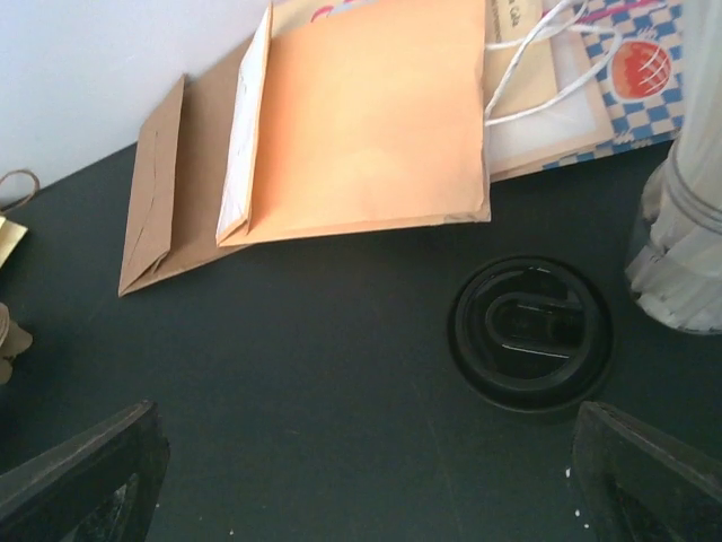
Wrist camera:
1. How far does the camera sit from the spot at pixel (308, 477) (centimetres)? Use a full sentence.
The spot at pixel (308, 477) has a depth from the camera of 31.7 centimeters.
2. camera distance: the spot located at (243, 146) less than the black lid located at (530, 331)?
No.
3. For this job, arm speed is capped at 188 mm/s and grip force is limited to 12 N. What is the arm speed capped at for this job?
The arm speed is capped at 188 mm/s.
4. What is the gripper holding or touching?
Nothing; its jaws are open and empty.
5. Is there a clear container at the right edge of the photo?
Yes, there is.
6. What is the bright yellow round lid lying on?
The round lid is black, not yellow; it's on a dark surface.
